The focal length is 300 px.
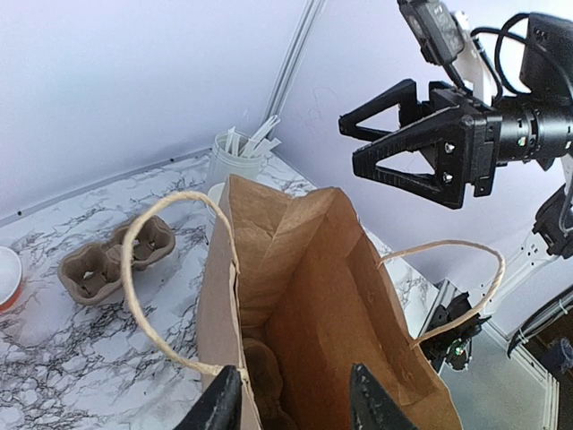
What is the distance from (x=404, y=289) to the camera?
2.234 ft

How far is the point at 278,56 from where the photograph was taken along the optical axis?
2.583 feet

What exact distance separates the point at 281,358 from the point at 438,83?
0.396 meters

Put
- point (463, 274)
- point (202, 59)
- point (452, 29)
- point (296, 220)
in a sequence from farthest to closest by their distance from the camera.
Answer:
1. point (463, 274)
2. point (202, 59)
3. point (296, 220)
4. point (452, 29)

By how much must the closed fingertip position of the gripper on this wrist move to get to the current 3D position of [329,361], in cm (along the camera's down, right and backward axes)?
(9.6, 3.8, -20.4)

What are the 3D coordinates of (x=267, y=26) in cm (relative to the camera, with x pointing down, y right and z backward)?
(-50.4, -6.5, -67.2)

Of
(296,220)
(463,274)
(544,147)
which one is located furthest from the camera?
(463,274)

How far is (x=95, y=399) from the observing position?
0.308m

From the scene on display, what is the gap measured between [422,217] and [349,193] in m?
0.226

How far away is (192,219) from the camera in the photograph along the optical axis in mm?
612

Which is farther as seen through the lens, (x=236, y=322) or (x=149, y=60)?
(x=149, y=60)

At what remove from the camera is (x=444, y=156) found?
0.567 feet

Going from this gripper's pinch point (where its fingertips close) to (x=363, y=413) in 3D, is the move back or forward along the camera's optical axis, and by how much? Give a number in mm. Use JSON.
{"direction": "back", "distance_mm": 22}

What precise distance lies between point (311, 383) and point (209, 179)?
1.460ft

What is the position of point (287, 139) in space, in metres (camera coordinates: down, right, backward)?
(-0.264, -0.014, -0.957)

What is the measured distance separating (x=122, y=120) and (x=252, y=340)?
0.515 m

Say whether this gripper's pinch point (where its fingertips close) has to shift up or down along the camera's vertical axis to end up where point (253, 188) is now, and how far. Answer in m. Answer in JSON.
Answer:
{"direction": "up", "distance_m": 0.081}

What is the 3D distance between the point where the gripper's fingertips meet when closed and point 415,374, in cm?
14.3

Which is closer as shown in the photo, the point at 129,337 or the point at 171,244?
the point at 129,337

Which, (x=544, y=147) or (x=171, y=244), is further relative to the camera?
(x=171, y=244)

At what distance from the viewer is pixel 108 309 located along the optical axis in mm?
410

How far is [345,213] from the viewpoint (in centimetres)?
28.5

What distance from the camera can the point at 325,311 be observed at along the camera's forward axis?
31.1 centimetres

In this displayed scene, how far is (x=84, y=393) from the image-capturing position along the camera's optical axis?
1.002ft

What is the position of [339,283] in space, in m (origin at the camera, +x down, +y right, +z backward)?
(0.062, 0.047, -0.292)

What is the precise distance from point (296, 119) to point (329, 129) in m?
0.121

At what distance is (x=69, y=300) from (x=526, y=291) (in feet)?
3.301
